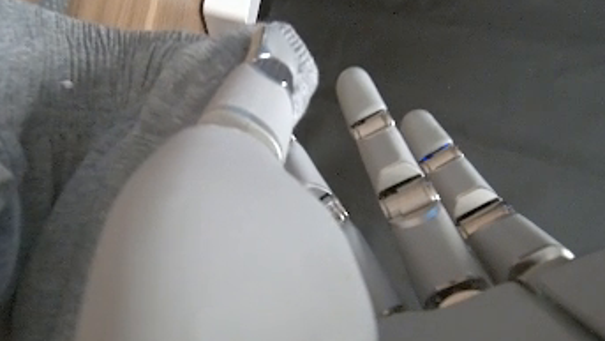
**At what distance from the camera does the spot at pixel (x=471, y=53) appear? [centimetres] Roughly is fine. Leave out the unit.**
45

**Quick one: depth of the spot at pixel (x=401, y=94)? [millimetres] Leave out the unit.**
442

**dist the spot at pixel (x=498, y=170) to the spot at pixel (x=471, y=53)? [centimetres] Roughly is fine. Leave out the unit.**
12

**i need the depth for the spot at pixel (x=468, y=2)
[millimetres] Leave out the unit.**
460

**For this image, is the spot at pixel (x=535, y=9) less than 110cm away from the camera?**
Yes

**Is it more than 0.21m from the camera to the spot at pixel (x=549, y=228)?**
Yes

